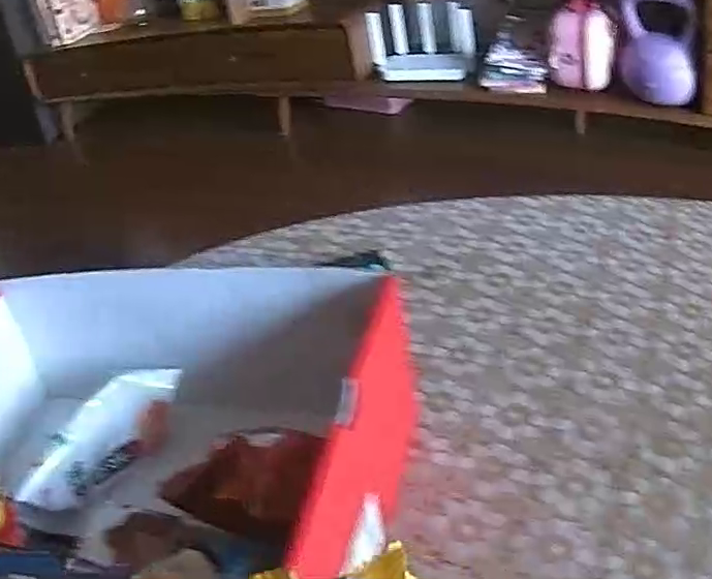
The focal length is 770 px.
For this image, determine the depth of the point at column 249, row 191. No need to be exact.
It's about 192 cm away.

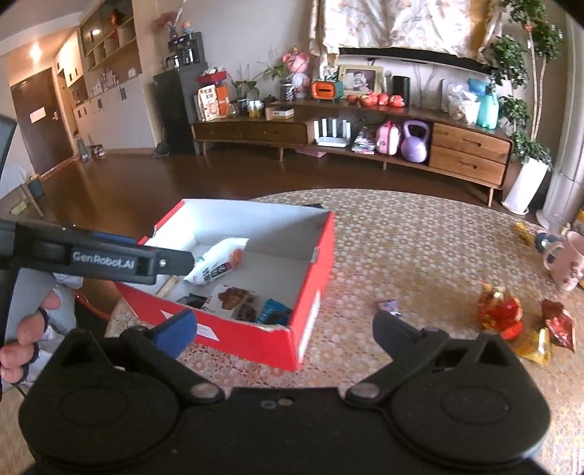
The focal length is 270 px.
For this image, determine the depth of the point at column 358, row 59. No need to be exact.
It's about 155 cm away.

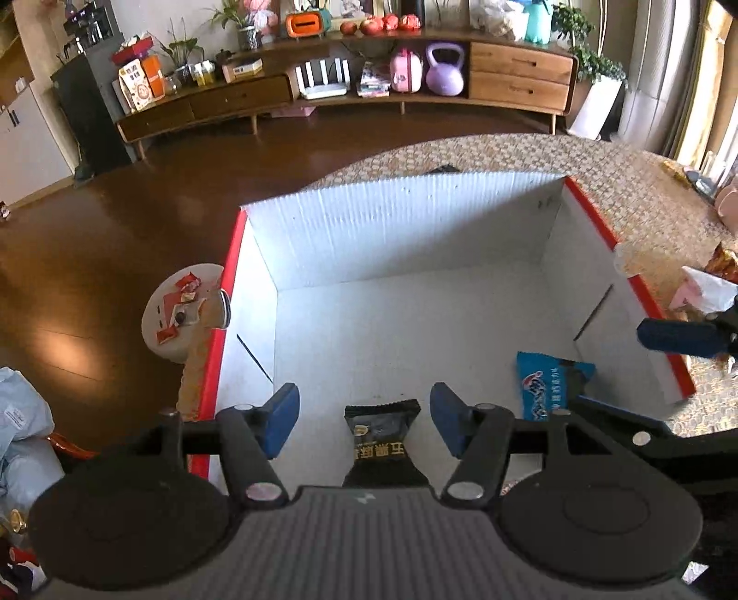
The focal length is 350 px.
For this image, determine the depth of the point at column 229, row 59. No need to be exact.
It's about 129 cm away.

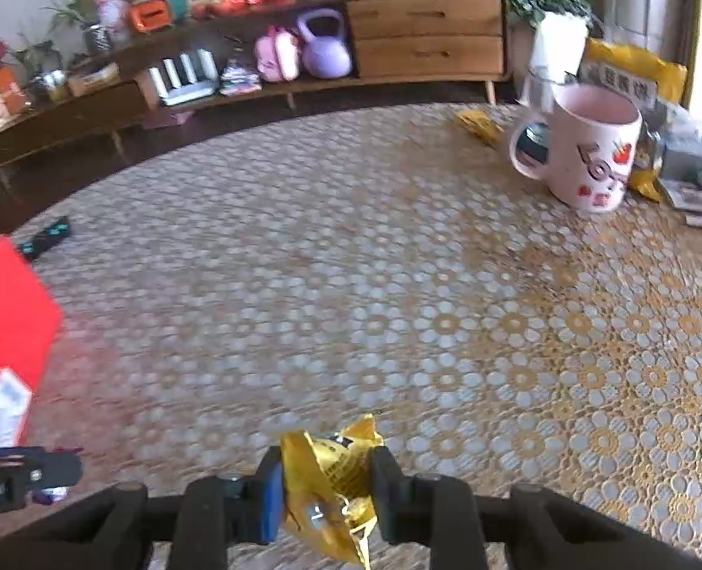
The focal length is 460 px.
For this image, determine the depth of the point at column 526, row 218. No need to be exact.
It's about 39 cm away.

